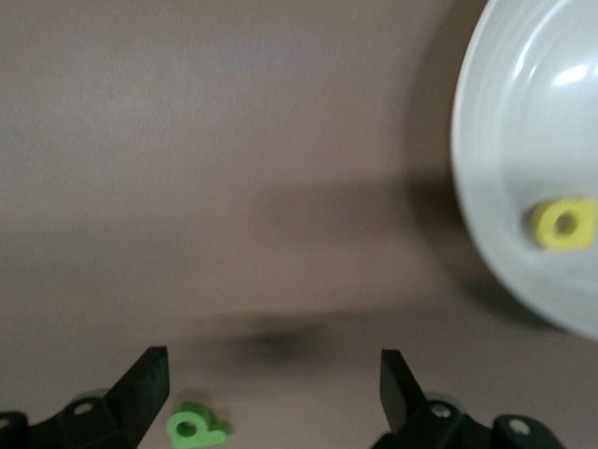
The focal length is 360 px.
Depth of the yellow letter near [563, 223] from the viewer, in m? ~0.17 m
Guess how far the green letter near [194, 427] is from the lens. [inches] ~8 in
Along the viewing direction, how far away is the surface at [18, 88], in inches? ~7 in
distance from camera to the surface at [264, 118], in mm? ~174 mm
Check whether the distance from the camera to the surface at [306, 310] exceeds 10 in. Nope
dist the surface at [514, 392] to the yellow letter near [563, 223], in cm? ~10 cm
